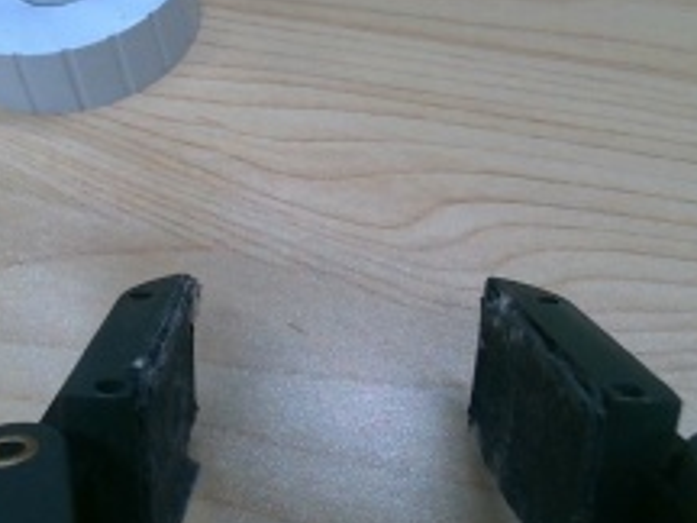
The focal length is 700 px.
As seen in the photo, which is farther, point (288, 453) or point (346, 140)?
point (346, 140)

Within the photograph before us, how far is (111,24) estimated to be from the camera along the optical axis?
14.4 centimetres

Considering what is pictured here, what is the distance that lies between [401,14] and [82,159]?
81mm

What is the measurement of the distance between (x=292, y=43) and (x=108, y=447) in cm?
11.7

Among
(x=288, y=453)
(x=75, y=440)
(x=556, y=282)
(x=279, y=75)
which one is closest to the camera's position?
(x=75, y=440)

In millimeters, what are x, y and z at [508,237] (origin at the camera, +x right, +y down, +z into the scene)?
(29, -4, 133)

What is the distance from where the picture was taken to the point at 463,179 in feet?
0.462

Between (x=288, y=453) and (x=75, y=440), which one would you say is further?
(x=288, y=453)

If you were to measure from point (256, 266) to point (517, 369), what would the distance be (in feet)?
0.189

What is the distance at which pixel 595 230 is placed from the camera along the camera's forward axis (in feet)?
0.443

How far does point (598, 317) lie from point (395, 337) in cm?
3.5

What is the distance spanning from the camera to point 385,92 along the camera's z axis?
0.506ft

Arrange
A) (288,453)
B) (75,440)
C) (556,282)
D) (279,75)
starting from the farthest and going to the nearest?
(279,75) → (556,282) → (288,453) → (75,440)

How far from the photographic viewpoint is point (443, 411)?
0.370ft

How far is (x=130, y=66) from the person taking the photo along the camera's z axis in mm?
147

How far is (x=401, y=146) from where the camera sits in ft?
0.477

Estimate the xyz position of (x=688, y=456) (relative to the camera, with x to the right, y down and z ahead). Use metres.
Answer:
(0.031, 0.018, 0.067)

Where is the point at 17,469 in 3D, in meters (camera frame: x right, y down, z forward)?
(-0.030, 0.019, 0.060)

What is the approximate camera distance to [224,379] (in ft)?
0.374

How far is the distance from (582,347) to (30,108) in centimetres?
12.2

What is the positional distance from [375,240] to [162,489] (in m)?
0.069

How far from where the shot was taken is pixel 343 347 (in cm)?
11.9

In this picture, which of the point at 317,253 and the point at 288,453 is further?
the point at 317,253
